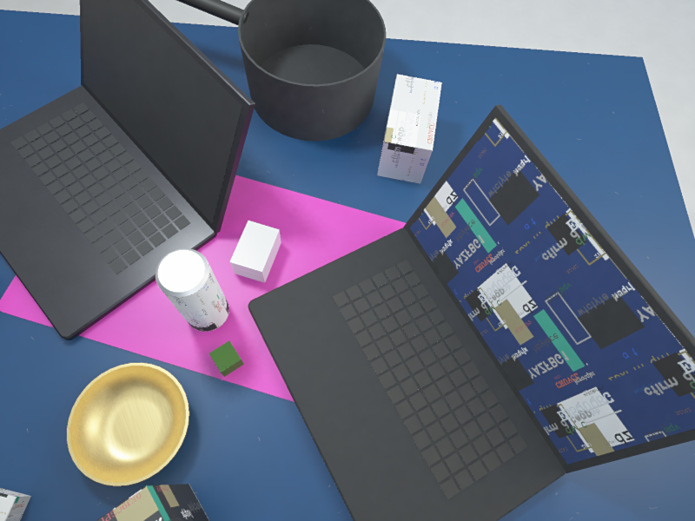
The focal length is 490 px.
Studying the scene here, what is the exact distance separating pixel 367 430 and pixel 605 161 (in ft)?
1.774

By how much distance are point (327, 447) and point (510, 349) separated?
0.776 feet

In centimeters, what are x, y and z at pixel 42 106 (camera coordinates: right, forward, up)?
(-45.1, 72.3, 22.8)

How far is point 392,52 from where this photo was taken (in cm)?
81.1

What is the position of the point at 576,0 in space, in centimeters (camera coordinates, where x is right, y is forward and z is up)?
(89.9, 192.3, 102.2)

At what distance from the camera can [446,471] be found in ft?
1.775

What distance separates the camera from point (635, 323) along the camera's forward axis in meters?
0.440

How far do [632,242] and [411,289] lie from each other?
13.13 inches

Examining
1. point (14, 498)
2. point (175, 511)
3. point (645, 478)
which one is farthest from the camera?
point (645, 478)

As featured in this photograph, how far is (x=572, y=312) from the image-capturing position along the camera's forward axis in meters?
0.488

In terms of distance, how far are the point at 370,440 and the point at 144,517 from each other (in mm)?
248

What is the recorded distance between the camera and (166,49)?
1.831 feet

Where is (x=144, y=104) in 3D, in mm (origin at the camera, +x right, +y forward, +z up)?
(-262, 633, 202)

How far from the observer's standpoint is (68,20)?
79.5cm

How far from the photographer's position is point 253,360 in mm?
590

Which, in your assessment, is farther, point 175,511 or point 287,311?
point 287,311

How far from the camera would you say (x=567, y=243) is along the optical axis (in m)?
0.473

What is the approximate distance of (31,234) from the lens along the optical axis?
0.626m

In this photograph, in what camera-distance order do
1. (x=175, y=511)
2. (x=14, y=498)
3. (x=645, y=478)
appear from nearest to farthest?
(x=175, y=511)
(x=14, y=498)
(x=645, y=478)

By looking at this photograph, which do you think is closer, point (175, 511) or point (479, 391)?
point (175, 511)

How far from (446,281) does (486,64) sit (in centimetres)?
41.3

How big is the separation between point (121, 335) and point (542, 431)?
20.08 inches
